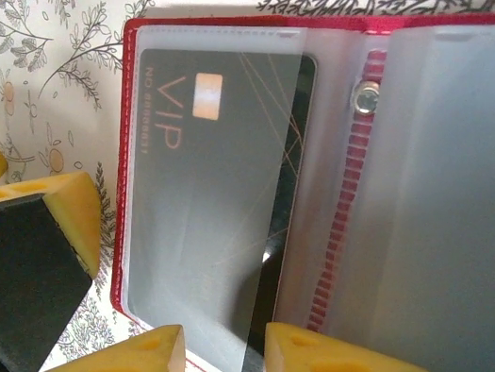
Suppose the red wallet at column 125, row 162 and the black VIP card at column 209, row 191 trade spots. Would the red wallet at column 125, row 162 then be the one farther left in the image? Answer: No.
If the red wallet at column 125, row 162 were pushed sideways until it fit snugly against the black VIP card at column 209, row 191, which way would it travel in the photo, right or left? Answer: Right.
